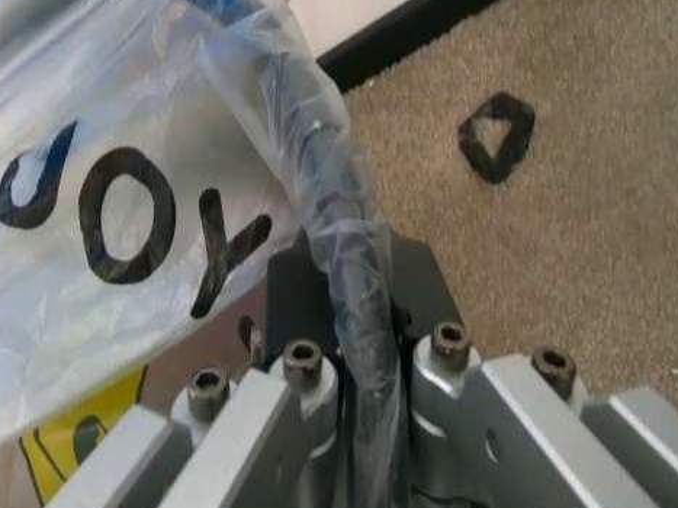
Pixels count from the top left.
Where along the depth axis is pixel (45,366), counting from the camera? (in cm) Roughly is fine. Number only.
12

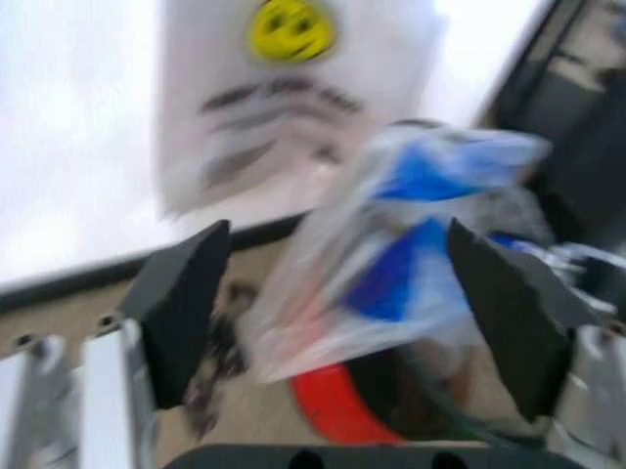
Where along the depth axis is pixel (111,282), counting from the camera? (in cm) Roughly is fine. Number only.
54

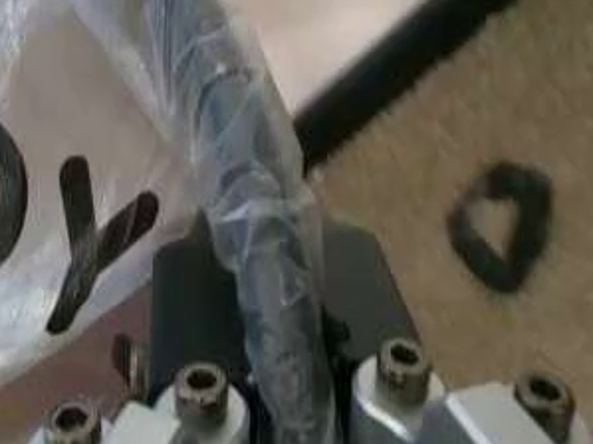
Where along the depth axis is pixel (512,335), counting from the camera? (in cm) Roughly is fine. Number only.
43

